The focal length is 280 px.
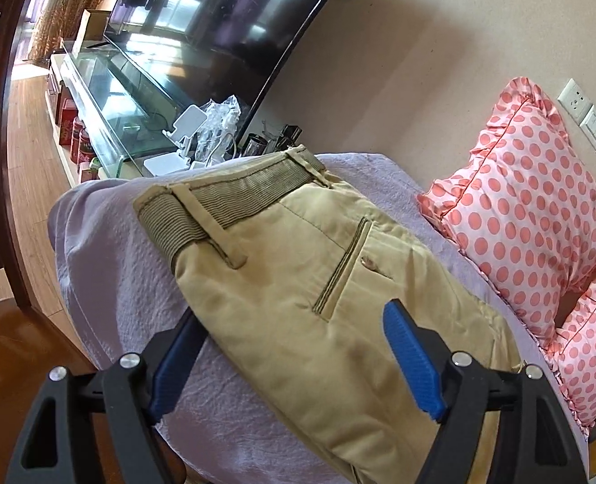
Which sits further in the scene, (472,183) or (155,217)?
(472,183)

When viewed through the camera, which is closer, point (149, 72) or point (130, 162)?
point (130, 162)

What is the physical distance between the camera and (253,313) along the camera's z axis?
104 millimetres

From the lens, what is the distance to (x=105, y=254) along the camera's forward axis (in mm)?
138

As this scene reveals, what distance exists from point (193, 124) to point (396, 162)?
0.494m

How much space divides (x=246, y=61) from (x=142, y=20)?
70.5 centimetres

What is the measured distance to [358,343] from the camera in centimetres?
11.4

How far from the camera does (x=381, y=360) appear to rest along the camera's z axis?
112mm

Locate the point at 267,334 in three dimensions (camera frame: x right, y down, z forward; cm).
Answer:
(-1.1, 3.5, 10.0)

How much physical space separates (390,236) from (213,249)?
149 mm

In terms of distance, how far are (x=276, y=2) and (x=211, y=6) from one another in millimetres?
245

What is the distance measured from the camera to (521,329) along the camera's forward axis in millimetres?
380

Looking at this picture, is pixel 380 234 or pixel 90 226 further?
pixel 380 234

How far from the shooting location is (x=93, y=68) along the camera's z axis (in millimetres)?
818

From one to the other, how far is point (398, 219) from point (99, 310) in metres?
0.341

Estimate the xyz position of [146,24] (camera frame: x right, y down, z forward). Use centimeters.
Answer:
(-60.0, -85.3, 71.3)

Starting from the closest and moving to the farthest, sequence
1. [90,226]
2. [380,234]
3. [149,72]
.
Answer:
1. [90,226]
2. [380,234]
3. [149,72]

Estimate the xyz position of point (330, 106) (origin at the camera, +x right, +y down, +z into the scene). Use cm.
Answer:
(8.6, -36.2, 67.3)

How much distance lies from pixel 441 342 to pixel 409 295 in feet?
0.309

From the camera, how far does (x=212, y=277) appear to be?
0.107m

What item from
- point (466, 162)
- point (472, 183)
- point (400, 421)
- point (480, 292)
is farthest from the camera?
point (466, 162)

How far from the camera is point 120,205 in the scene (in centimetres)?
13.7

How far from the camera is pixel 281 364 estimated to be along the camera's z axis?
9.2 centimetres
